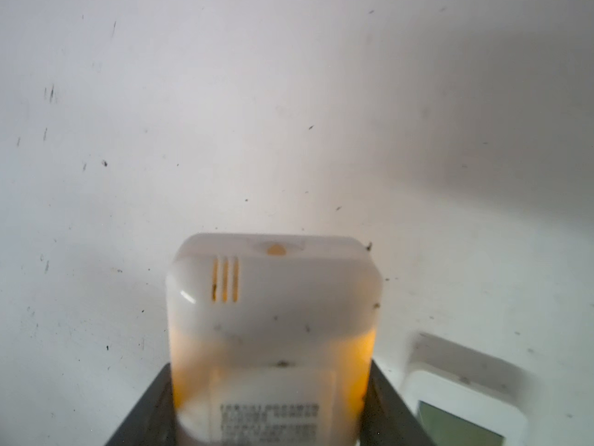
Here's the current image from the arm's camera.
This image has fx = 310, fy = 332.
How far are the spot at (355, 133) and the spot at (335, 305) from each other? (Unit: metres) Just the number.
0.142

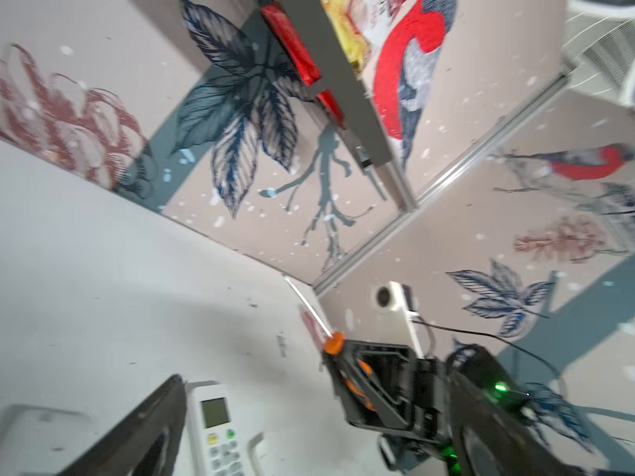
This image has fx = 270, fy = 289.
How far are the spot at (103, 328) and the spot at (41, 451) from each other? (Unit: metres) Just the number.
0.107

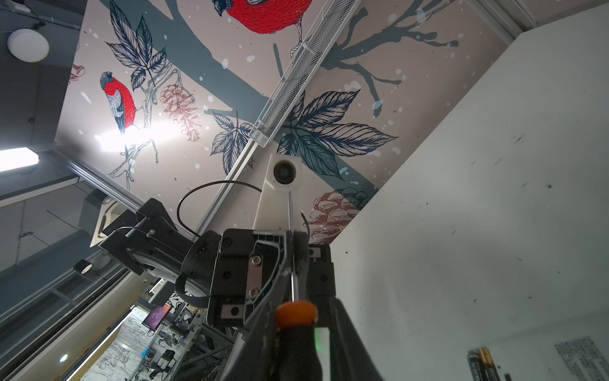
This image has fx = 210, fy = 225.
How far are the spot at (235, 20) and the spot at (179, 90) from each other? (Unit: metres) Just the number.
0.251

